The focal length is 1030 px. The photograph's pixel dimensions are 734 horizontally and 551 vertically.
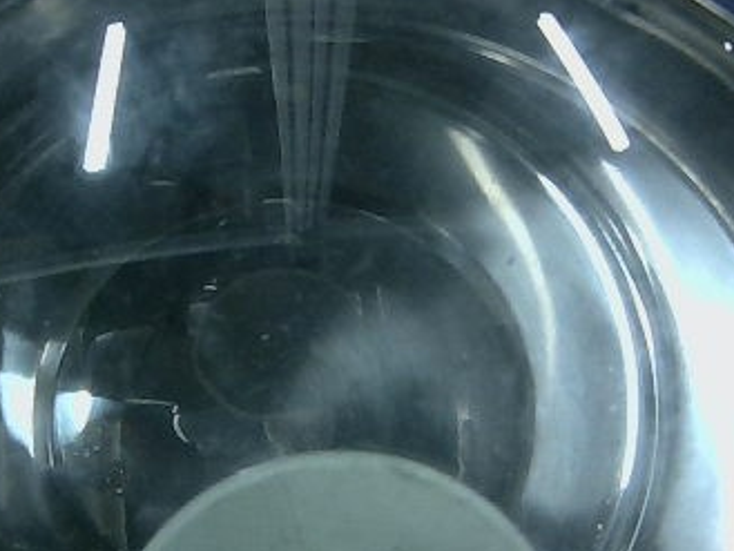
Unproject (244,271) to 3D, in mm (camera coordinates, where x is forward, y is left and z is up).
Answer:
(250, 30, 1)

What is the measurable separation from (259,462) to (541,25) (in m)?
0.133

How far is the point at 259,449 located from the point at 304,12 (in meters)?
0.120

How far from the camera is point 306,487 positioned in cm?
16.1

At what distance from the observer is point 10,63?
17.8 cm

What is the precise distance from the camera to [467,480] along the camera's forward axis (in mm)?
269

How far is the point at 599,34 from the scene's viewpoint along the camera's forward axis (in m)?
0.184

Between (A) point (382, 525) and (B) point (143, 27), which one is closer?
(A) point (382, 525)

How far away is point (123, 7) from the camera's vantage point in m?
0.179

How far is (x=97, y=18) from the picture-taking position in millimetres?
179

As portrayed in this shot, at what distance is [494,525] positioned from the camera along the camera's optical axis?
163mm

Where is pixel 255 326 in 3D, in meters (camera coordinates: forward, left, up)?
(0.257, 0.028, -0.013)

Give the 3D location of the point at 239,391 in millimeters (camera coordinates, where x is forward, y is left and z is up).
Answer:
(261, 32, -30)

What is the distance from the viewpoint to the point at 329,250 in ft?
0.821

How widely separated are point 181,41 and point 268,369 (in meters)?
0.098

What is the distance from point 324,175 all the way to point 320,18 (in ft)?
0.161

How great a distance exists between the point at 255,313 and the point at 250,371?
0.63 inches

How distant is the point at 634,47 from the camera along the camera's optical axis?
184 mm

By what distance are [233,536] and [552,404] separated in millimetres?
121
